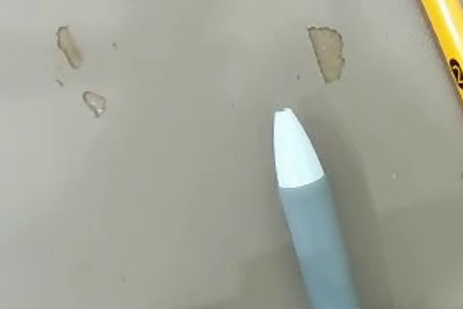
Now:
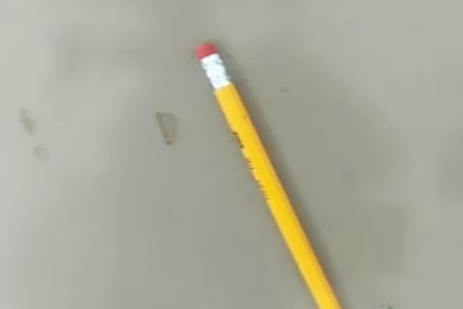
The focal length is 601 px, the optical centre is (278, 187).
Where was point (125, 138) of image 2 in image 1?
[250, 73]
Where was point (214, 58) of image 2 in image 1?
out of view
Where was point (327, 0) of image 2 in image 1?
out of view
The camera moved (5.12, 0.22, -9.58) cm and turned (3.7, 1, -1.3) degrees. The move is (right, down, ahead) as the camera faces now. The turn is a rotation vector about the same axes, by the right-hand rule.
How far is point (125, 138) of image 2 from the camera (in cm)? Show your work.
Match in image 1: (250, 73)
Lens distortion: small
Without the rotation = (250, 73) rotated by (-3.7, -1, 1.3) degrees = (242, 112)
Shift in x = 242 - 125 = 117 px
Pixels from centre = 242 - 278 = -36 px
Depth = (focal length * move right - pixels from centre * move ahead) / shift = (601 * 5.12 - (-36) * (-9.58)) / 117 = (3077.12 - 344.88) / 117 = 2732.24 / 117 = 23.4 cm
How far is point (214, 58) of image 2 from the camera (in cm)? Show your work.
Match in image 1: out of view, so can't triangulate
Depth ≈ 21.3 cm
